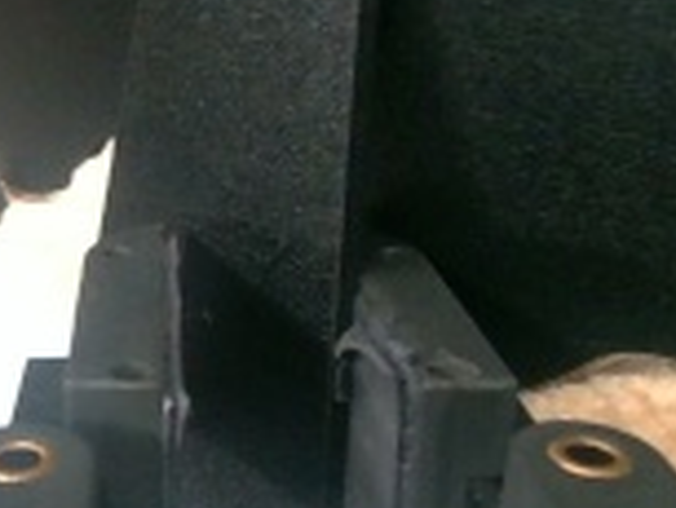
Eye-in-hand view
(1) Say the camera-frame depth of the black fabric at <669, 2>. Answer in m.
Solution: 0.108 m
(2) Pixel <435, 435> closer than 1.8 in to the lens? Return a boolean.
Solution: false
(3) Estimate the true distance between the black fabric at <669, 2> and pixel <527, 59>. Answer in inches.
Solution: 0.6 in
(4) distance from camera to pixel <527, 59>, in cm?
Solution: 11.8 cm
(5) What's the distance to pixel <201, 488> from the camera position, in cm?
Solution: 9.7 cm
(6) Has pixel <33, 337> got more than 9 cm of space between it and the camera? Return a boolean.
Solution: true
